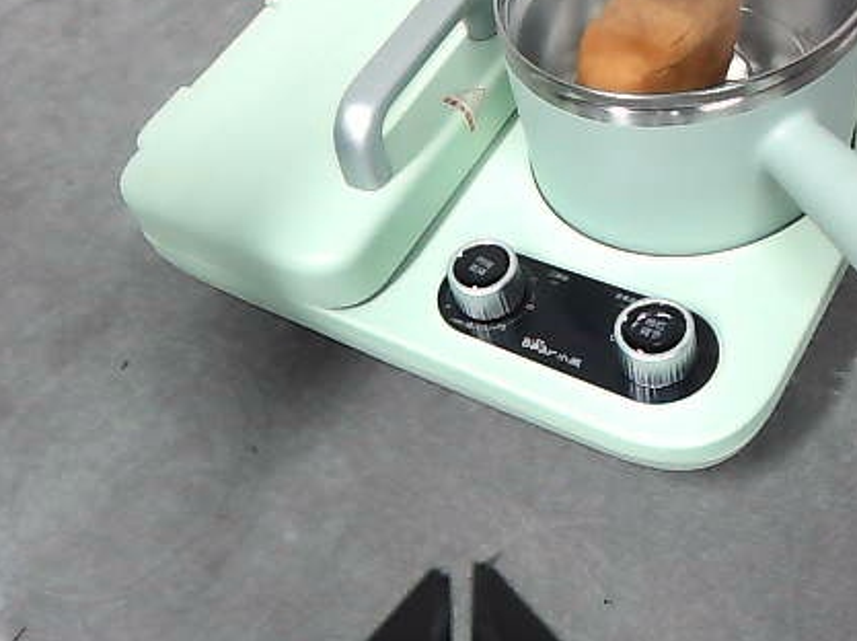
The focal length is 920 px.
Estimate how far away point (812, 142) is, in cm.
35.7
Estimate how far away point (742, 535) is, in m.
0.402
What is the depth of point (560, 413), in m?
0.395
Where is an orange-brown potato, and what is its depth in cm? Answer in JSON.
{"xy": [666, 31], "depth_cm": 38.3}
